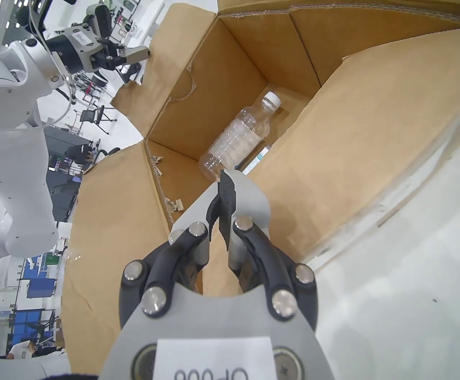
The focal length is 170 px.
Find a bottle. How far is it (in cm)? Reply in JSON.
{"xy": [249, 127], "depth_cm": 30.3}
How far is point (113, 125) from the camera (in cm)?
416.2
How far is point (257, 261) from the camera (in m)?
0.071
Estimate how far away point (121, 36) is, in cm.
342.6
